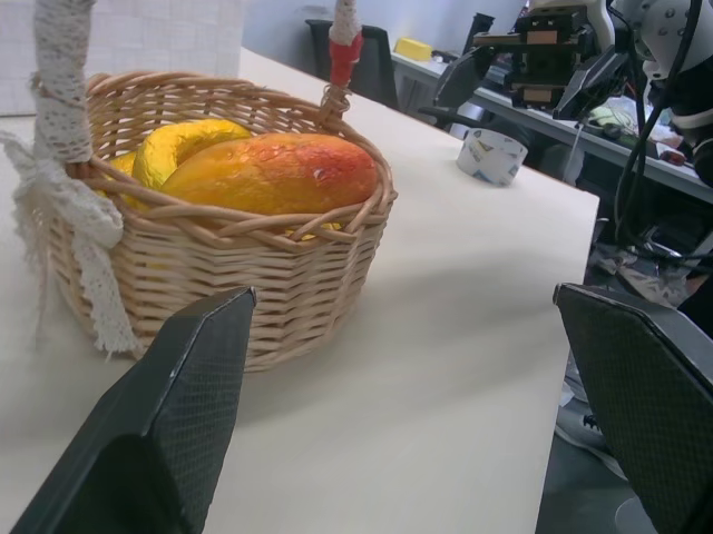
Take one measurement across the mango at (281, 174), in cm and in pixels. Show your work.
Actual span ~ 10.3 cm
Edge pixels: (172, 174), (377, 174)
Apparent span = 377 - 172 = 205 px
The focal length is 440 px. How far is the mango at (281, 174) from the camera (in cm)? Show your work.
Distance = focal length * actual span / apparent span = 440 * 10.3 / 205 = 22.1 cm
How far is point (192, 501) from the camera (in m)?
0.064
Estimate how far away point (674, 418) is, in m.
0.064
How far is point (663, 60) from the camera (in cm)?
32.7
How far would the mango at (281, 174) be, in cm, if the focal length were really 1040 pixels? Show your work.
Distance = focal length * actual span / apparent span = 1040 * 10.3 / 205 = 52.3 cm
